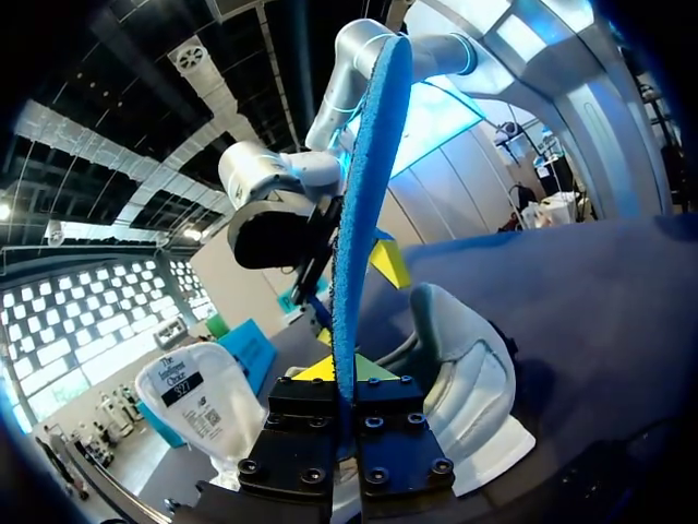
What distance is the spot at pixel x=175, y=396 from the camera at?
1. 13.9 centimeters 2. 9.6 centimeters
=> 2. 9.6 centimeters
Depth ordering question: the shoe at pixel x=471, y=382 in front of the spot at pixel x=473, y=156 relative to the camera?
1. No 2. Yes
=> 2. Yes
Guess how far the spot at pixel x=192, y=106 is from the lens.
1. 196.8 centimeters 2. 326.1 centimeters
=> 2. 326.1 centimeters
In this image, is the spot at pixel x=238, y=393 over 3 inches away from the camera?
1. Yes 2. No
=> 1. Yes
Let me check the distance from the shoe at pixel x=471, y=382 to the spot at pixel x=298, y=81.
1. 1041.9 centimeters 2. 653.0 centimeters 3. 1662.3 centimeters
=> 2. 653.0 centimeters
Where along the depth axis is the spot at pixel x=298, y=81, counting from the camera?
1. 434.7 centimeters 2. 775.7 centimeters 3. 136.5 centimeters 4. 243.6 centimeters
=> 1. 434.7 centimeters
